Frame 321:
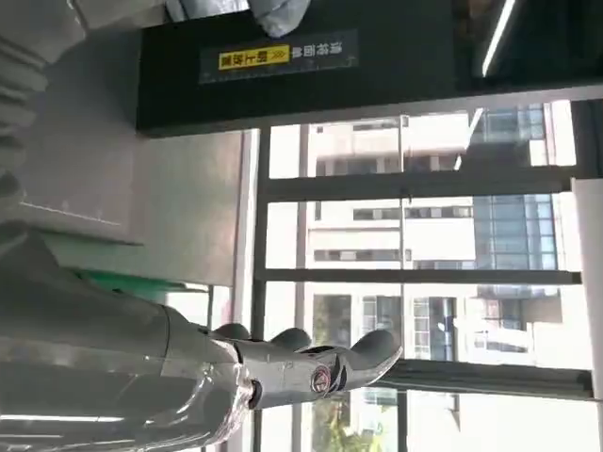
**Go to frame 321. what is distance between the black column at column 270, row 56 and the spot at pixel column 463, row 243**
8.2 feet

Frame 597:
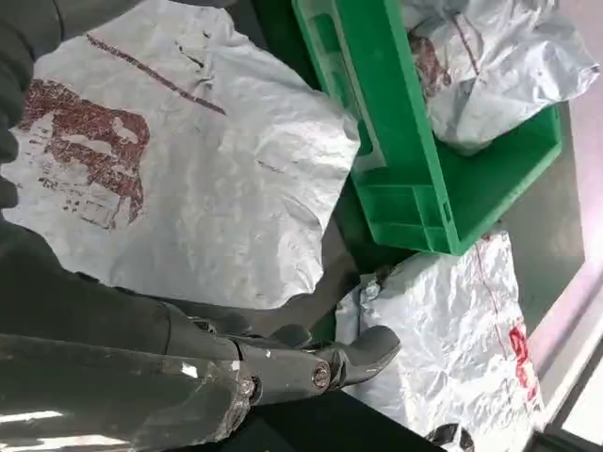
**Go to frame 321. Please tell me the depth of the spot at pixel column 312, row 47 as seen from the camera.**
1.6 feet

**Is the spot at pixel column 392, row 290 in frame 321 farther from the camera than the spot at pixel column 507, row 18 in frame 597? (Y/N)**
Y

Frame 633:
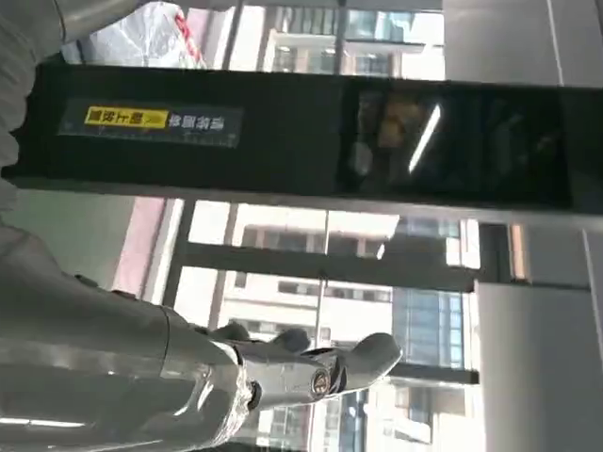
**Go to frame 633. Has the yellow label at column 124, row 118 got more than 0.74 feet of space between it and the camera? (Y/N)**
Y

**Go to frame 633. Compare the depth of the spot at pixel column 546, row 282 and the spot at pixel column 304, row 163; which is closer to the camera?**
the spot at pixel column 304, row 163

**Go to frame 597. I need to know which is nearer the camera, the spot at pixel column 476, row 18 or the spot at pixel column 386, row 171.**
the spot at pixel column 476, row 18

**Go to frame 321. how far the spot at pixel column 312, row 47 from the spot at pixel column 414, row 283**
8.1 feet

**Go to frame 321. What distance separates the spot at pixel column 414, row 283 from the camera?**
9.0 feet

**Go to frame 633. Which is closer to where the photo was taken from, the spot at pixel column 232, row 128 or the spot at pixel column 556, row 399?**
the spot at pixel column 232, row 128

